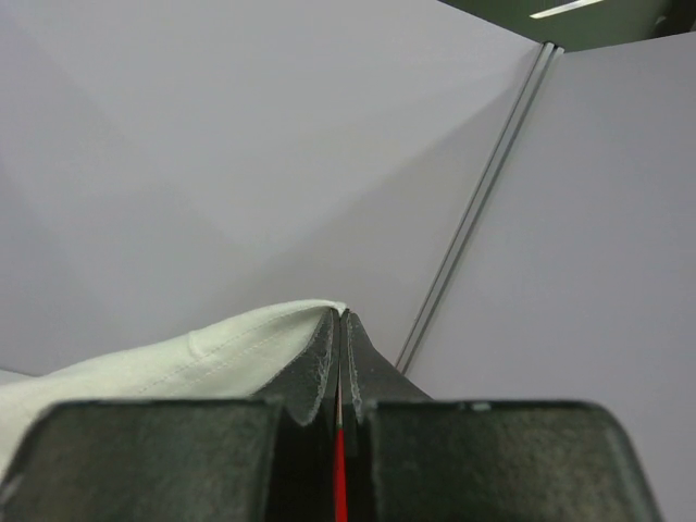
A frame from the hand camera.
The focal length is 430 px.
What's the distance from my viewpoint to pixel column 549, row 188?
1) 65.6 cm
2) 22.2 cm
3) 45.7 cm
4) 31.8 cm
1
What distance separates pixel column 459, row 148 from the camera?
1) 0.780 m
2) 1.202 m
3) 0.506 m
1
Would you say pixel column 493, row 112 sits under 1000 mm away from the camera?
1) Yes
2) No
1
